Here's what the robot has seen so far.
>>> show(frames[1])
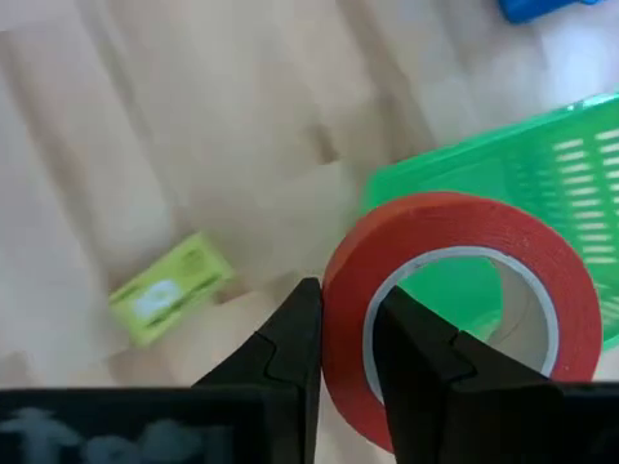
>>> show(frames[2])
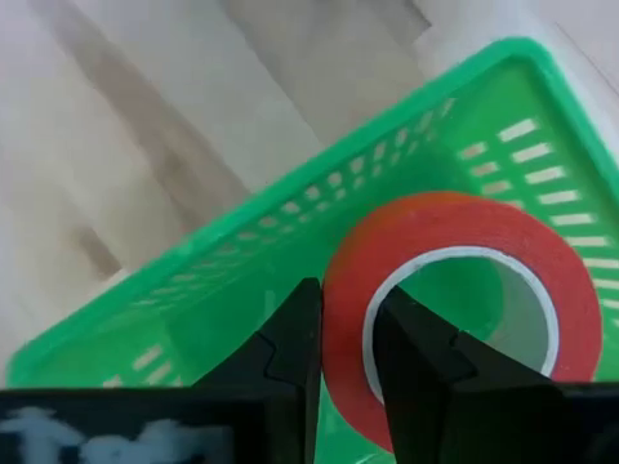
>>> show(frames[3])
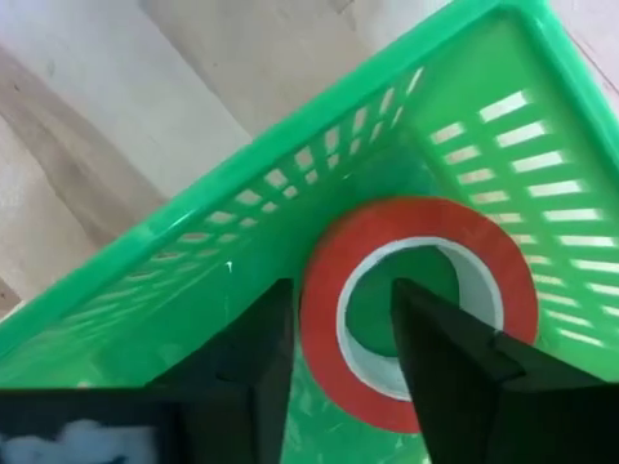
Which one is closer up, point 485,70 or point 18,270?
point 485,70
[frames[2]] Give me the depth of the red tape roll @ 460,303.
0.154 m
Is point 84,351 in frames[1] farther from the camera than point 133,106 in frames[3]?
yes
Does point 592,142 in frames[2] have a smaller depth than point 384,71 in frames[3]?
no
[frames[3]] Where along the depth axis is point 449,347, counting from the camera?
0.074 m
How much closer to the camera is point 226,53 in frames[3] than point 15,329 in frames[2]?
0.037 m
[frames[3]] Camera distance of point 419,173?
0.129 m
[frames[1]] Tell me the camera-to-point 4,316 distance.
0.189 m
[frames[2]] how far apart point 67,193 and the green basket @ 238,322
0.081 m
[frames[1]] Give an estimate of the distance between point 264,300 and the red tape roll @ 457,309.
0.108 m
